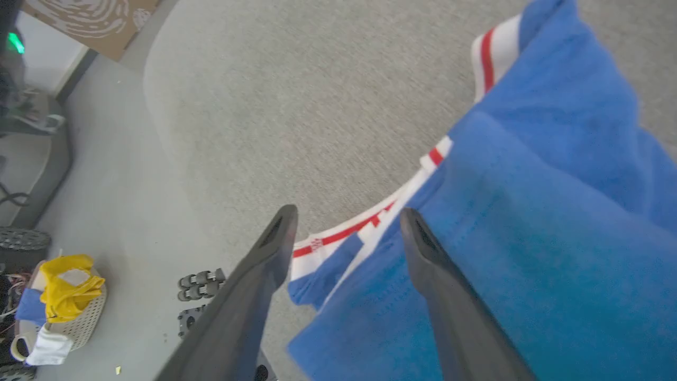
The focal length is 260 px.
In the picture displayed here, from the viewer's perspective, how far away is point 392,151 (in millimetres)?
138

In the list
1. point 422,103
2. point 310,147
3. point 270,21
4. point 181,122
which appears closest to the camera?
point 422,103

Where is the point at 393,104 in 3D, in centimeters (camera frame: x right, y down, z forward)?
(3.0, -4.6, 14.2)

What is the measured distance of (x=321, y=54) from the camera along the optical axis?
17.0cm

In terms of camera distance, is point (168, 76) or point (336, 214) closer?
point (336, 214)

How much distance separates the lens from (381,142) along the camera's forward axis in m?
0.14

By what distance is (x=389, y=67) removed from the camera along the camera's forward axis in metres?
0.15

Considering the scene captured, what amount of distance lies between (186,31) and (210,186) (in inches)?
6.83

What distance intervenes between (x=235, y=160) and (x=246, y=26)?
11.5cm

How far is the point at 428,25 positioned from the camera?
0.14m

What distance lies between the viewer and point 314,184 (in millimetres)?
157

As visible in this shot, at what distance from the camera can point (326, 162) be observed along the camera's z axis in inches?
6.12

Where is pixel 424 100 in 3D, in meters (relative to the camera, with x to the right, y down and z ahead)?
(0.044, -0.046, 0.135)

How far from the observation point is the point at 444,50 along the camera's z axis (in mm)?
135

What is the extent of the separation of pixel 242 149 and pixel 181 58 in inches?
5.72

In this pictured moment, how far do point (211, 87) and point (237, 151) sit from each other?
74 mm

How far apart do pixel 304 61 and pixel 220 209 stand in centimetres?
12.5

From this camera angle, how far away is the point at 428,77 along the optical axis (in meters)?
0.14

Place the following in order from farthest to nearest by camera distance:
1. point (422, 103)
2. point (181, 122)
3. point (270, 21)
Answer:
point (181, 122), point (270, 21), point (422, 103)

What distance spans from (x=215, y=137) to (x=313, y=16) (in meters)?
0.12

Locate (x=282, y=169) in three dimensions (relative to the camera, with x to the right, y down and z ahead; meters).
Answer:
(-0.037, -0.013, 0.171)

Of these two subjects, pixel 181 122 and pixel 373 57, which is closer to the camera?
pixel 373 57

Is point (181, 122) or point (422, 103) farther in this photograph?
point (181, 122)
